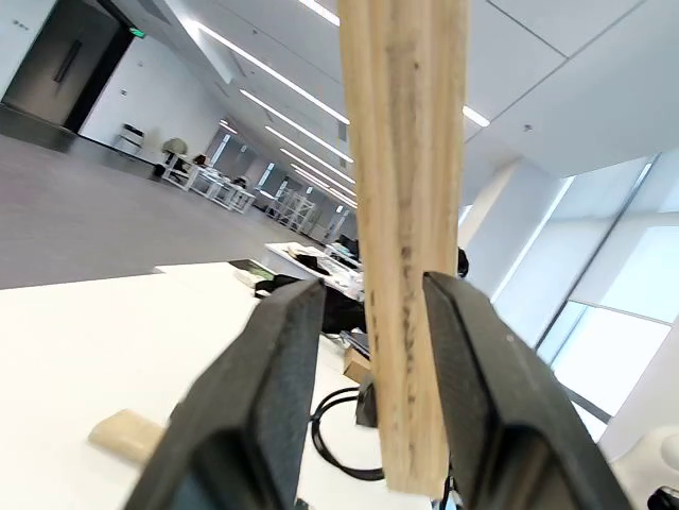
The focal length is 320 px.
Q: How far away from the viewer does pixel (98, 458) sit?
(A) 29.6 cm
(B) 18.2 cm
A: (A)
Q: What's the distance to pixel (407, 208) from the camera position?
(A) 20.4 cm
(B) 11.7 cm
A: (B)
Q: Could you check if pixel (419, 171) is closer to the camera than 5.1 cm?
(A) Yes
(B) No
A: (B)
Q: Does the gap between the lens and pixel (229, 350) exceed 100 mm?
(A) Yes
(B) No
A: (B)
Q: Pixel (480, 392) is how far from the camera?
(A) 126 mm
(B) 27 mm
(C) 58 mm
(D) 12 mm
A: (C)
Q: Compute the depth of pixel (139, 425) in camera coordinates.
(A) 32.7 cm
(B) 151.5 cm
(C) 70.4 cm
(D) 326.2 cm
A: (A)
